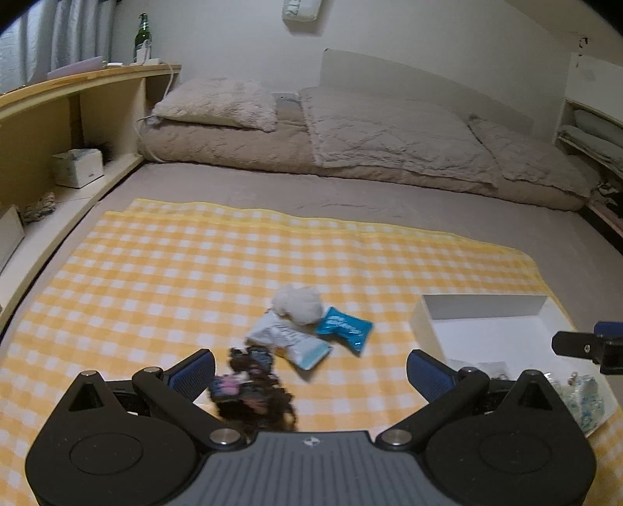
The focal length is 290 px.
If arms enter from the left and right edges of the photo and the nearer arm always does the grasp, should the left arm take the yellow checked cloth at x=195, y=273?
yes

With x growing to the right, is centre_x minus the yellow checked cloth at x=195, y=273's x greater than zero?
yes

